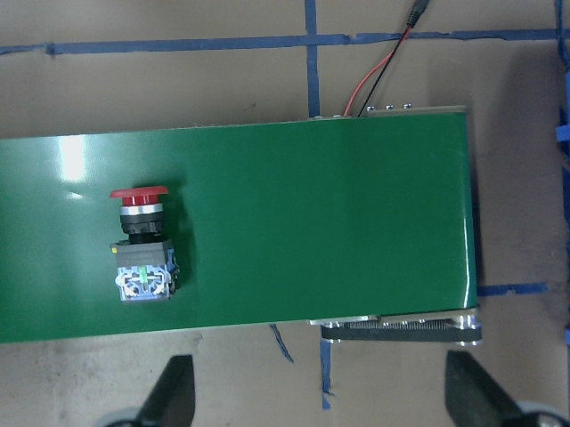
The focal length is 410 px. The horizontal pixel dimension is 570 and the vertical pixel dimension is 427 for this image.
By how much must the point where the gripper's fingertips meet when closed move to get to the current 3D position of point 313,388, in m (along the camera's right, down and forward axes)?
(0.013, 0.106, 0.226)

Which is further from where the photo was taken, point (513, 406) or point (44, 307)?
point (44, 307)

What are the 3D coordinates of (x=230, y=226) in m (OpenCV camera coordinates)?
(-0.043, 0.010, 0.312)

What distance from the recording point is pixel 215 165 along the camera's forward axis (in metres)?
0.311

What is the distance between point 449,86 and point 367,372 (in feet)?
0.911

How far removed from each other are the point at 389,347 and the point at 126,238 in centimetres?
25.3

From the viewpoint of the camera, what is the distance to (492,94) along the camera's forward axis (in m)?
0.387

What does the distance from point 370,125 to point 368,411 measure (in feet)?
0.866

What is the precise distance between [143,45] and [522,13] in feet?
1.156

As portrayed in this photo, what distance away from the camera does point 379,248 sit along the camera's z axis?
1.039 ft

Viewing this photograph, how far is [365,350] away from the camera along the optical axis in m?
0.388

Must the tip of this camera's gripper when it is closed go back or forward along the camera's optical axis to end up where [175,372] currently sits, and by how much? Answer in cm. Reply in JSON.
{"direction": "back", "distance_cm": 2.8}

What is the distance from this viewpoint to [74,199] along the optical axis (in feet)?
1.010

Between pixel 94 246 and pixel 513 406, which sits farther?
pixel 94 246

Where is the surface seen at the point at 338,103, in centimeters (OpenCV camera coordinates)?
(4.8, -10.1, 38.2)

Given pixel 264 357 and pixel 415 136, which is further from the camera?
pixel 264 357

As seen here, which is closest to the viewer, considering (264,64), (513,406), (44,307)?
(513,406)

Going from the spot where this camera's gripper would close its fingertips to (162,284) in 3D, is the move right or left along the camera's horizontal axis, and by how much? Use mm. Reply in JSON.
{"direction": "left", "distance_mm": 100}

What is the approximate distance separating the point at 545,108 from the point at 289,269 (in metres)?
0.290

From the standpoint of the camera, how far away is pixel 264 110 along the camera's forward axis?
1.245 ft

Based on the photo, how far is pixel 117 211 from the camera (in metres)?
0.309

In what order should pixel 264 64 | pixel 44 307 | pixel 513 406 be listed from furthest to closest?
pixel 264 64 > pixel 44 307 > pixel 513 406

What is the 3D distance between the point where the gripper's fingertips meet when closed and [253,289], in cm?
15.6

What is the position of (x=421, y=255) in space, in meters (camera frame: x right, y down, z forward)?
(0.104, 0.032, 0.318)

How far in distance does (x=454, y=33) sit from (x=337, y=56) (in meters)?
0.112

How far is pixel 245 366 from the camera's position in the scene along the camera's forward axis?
0.384 metres

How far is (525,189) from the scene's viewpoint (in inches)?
15.36
